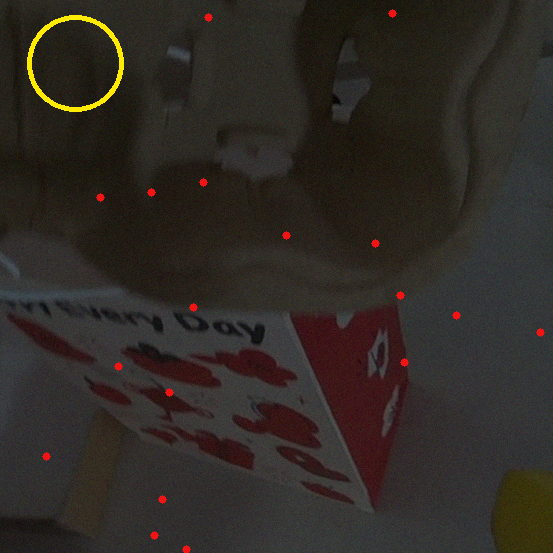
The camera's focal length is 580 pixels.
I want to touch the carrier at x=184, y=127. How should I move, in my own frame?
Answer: Left: 1.0 centimeters, up: 4.5 centimeters, forward: 8.3 centimeters.
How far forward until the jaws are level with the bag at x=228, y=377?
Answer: Roughly 17.9 centimeters.
